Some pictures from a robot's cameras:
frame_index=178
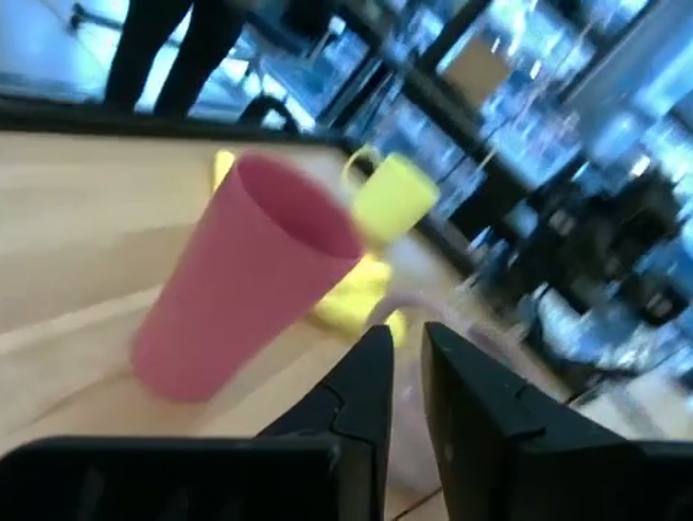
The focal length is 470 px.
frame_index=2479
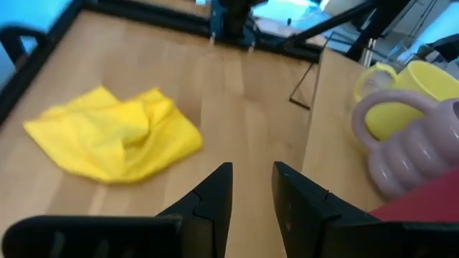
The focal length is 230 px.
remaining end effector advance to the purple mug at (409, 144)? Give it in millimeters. 117
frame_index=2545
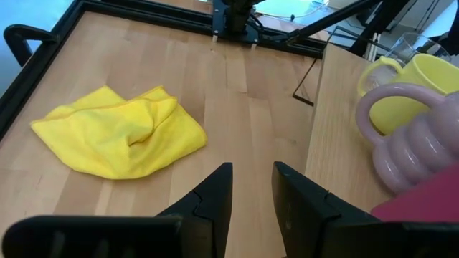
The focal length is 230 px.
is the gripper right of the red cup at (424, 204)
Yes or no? No
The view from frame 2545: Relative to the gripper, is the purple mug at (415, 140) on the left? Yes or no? No
